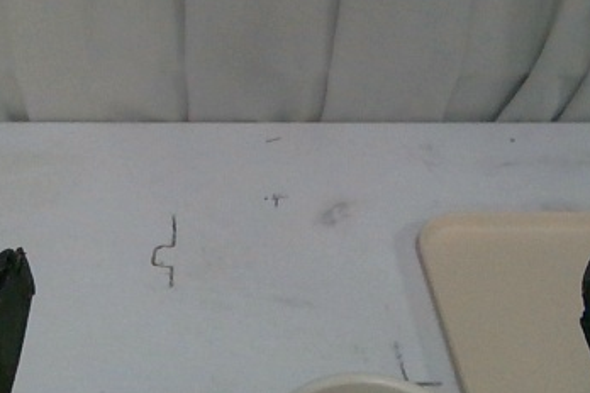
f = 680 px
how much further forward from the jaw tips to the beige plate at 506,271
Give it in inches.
10.3 inches
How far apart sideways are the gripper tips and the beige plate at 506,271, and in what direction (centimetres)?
right: 17.7 centimetres
